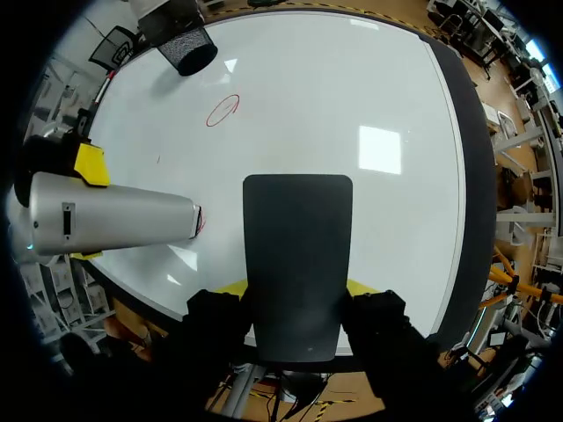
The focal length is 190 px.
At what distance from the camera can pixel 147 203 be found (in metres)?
0.121

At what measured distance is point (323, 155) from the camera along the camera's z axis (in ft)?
0.650

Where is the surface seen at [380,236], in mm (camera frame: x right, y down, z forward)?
(99, 29, 191)

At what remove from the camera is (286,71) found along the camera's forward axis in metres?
0.203

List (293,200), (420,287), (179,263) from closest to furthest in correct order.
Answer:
(293,200) < (420,287) < (179,263)

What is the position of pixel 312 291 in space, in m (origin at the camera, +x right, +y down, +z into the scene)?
(0.010, 0.041, 0.089)

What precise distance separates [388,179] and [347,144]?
6.3 centimetres

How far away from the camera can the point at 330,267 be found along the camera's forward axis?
0.088 meters

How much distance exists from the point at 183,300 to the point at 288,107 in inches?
11.73

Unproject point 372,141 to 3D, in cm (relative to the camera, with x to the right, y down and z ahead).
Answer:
(9.4, -8.2, 19.3)

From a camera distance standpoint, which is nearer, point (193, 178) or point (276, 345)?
point (276, 345)

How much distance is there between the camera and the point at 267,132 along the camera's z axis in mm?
204

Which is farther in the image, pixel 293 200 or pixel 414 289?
pixel 414 289

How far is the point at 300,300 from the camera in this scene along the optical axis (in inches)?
3.52

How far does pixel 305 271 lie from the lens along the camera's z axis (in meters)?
0.088

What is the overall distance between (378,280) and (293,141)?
189mm

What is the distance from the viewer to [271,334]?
0.091 meters

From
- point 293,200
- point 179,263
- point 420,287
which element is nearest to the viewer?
point 293,200

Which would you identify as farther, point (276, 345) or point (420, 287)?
point (420, 287)

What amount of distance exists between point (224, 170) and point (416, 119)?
263 millimetres

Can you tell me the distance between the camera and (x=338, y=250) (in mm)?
87

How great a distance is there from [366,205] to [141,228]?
220 mm

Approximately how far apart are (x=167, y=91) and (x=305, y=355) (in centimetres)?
40.3
